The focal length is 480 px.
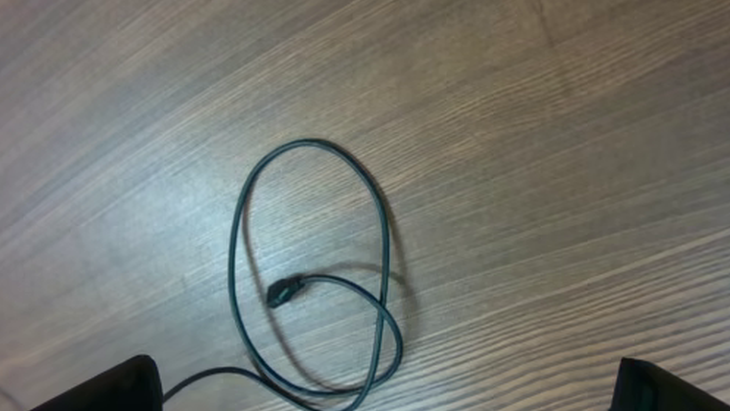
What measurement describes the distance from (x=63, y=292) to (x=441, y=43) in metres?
0.453

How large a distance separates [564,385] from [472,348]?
0.243 feet

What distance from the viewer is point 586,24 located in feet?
1.065

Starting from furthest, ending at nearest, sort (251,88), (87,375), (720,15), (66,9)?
(87,375) → (66,9) → (251,88) → (720,15)

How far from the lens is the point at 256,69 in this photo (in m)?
0.413

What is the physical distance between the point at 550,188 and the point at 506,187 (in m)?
0.032

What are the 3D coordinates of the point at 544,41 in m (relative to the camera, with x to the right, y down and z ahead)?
(0.130, -0.118, 0.335)

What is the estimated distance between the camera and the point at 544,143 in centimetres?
34.2

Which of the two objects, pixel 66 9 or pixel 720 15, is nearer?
pixel 720 15

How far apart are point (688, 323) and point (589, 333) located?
0.066 meters

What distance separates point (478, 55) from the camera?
0.351m

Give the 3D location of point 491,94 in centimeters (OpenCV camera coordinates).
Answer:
(9.5, -8.3, 35.1)

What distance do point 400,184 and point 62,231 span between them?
0.361 m

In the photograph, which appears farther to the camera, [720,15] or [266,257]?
[266,257]

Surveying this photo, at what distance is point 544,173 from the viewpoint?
34.4 cm

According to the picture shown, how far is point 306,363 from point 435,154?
0.706ft

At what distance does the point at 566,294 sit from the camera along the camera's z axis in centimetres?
34.6

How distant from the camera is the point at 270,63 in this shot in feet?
1.340

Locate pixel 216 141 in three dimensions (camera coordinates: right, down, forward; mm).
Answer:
(-131, -57, 433)

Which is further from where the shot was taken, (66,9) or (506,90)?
(66,9)

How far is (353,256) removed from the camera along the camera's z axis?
0.400 m

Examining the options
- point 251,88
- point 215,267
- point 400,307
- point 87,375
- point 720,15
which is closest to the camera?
point 720,15

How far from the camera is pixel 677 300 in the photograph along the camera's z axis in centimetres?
32.1
